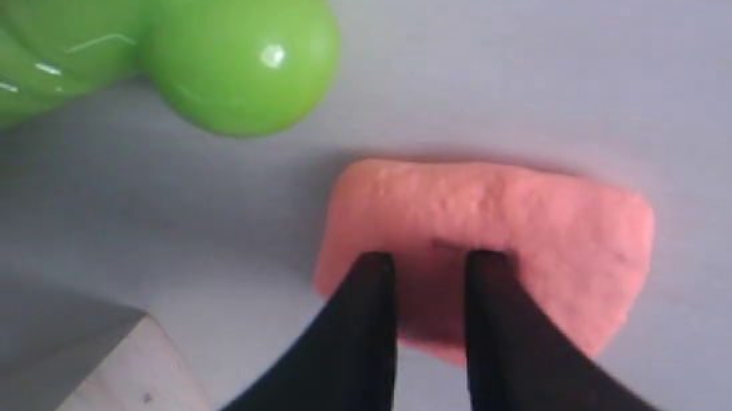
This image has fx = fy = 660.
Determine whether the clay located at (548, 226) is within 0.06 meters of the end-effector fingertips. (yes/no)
yes

